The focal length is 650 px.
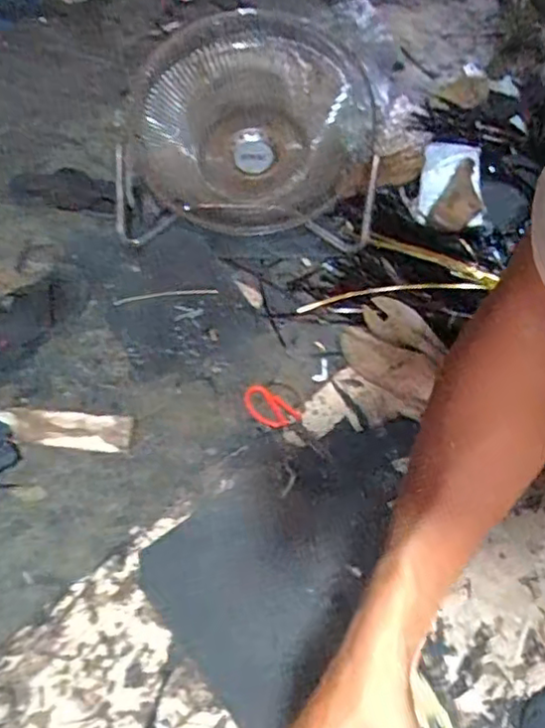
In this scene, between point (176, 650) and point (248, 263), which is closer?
point (176, 650)

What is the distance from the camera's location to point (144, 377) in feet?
3.60

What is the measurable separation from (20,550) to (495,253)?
961 millimetres

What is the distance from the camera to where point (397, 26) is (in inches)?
69.69

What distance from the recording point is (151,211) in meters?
1.25

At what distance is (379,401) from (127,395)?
41.9 cm

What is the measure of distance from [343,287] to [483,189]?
1.157ft

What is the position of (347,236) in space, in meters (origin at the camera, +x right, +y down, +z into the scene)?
(0.153, -0.259, 1.318)

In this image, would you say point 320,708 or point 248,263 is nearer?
point 320,708

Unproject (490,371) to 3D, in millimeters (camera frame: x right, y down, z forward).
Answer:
(136, 5, 410)

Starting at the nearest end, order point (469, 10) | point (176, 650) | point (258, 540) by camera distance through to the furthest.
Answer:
point (176, 650), point (258, 540), point (469, 10)

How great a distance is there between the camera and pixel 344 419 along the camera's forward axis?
3.527 ft

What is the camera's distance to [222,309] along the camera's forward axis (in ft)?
3.92

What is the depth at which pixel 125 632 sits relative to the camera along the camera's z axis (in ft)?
2.81

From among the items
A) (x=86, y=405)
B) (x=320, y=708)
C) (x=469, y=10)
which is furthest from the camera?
(x=469, y=10)

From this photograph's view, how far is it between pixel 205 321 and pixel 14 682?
625mm

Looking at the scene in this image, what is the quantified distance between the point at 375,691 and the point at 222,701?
1.677 feet

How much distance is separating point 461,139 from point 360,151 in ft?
1.24

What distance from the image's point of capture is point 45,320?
112.9 cm

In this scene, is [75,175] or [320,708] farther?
[75,175]

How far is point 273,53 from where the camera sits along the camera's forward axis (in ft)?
3.17

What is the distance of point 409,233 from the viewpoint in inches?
49.47

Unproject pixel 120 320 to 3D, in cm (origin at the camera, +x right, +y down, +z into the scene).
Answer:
(-27.0, -7.8, 115.2)
